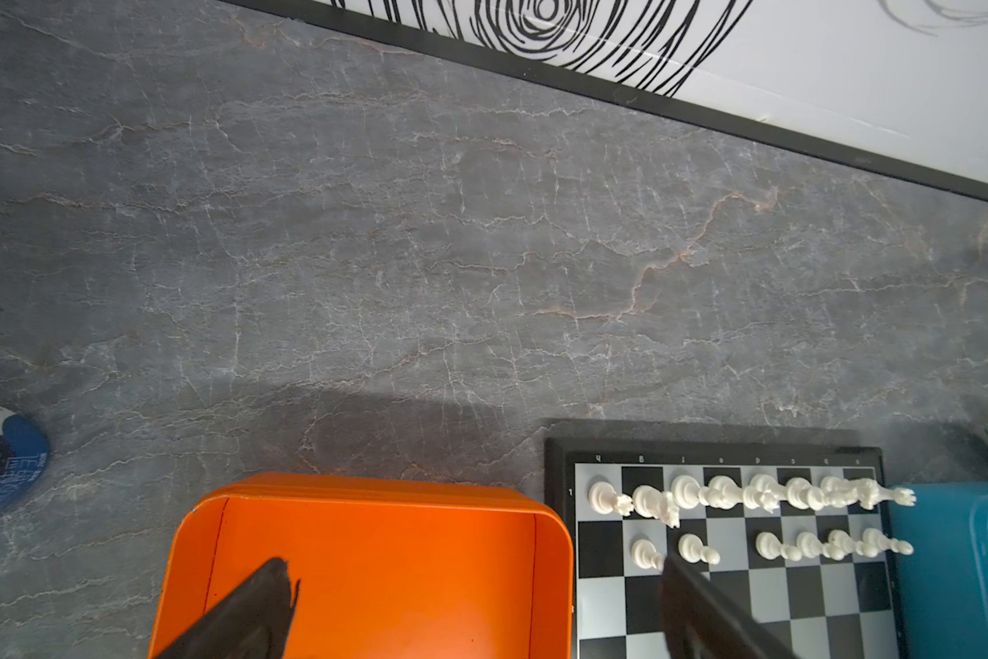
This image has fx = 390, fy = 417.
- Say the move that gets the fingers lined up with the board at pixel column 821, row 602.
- The in-plane displacement between the gripper axis and the board at pixel column 821, row 602 amounts to 24.4 cm right and 18.3 cm down.
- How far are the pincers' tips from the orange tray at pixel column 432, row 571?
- The gap between the jaw tips and the orange tray at pixel column 432, row 571 is about 15.9 cm.
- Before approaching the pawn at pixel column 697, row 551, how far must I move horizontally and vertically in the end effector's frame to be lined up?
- To center the pawn at pixel column 697, row 551 on the tool axis, the gripper moves 14.2 cm right and 13.0 cm down.
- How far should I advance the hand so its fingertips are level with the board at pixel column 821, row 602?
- Measured along the approach axis, the fingertips are short of the board at pixel column 821, row 602 by 10.8 cm.
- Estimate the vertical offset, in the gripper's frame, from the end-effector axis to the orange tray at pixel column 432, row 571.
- In the gripper's own frame, the vertical correction needed to align with the orange tray at pixel column 432, row 571 is 12.6 cm down.
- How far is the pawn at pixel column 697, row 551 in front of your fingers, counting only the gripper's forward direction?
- Along the gripper's pointing direction, the pawn at pixel column 697, row 551 lies ahead of the fingertips by 10.7 cm.
